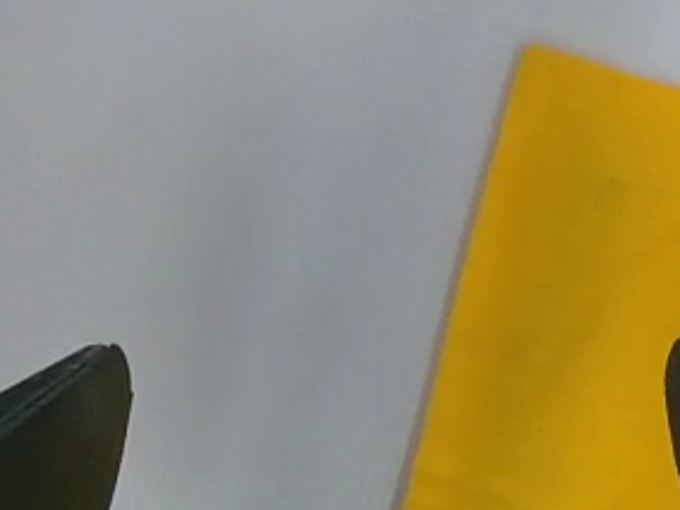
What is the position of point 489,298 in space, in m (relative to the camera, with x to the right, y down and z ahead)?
(0.058, 0.016, 0.358)

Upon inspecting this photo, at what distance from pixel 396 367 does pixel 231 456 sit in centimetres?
6.9

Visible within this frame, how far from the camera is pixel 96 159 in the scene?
371mm

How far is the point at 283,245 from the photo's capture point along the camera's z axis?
36.3 centimetres

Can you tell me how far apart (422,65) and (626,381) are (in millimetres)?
148

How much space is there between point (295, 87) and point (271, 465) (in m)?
0.148

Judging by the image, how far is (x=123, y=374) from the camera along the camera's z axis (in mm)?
152

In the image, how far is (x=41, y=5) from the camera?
384mm

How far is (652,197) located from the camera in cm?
36.5

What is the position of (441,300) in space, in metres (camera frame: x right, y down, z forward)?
(0.039, 0.017, 0.358)

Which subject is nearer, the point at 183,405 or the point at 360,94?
the point at 183,405

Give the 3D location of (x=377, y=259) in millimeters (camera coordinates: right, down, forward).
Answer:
(15, 2, 362)

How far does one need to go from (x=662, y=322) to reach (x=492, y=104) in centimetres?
10.9

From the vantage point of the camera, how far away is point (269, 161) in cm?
37.0

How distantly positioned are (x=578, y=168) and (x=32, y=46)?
0.735 ft

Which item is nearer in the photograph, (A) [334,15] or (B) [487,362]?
(B) [487,362]

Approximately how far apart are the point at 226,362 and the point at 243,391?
0.013 m

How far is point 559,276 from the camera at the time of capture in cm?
35.9

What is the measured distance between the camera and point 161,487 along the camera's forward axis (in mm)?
347

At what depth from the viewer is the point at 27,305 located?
0.361 meters
